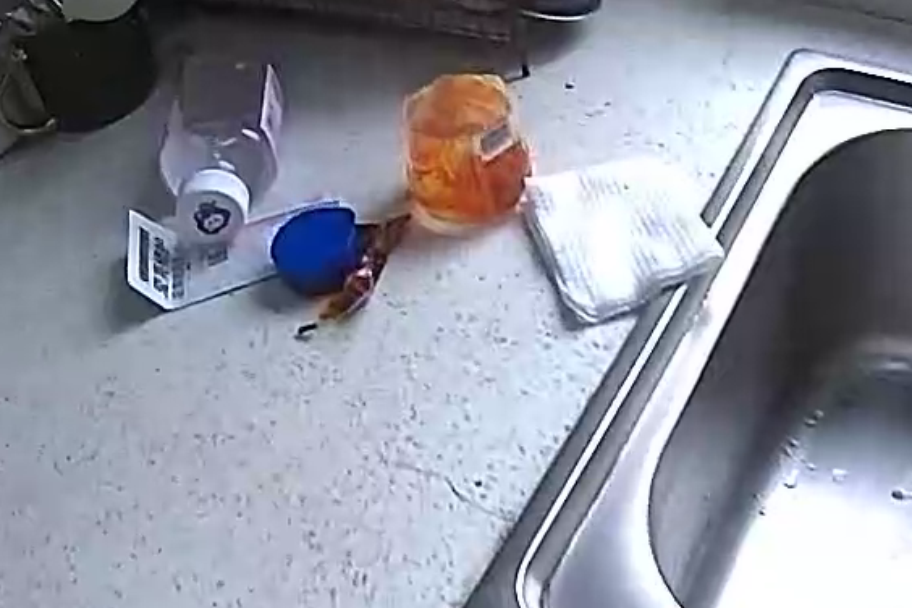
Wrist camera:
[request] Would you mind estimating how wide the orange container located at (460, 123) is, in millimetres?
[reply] 57mm
